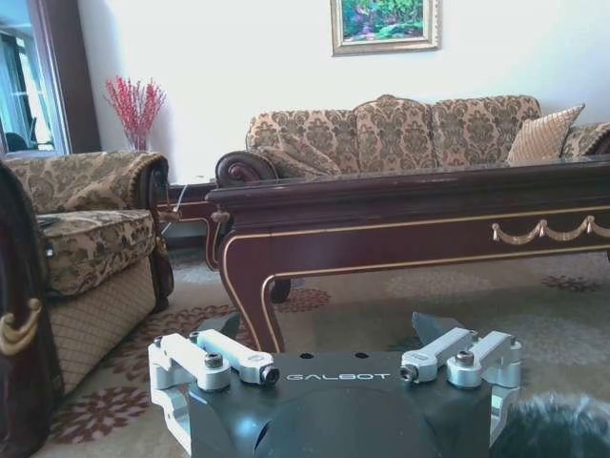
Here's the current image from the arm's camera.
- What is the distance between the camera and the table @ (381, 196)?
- 0.81 m
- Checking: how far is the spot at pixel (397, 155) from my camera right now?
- 2.59 m
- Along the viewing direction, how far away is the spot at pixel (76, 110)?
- 2.56 m
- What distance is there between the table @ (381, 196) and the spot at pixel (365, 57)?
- 2.38 m
